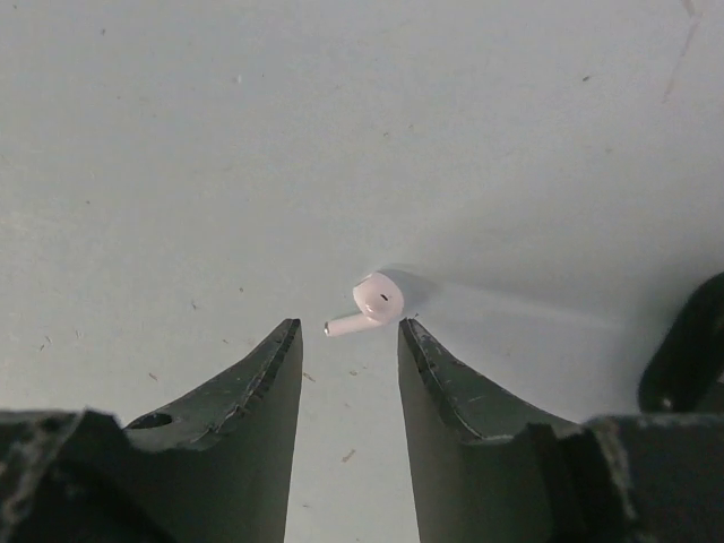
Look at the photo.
I need to center on the white earbud near (378, 299). Shift left or right?
right

Quick one: depth of the white earbud near (378, 299)?
roughly 175 mm

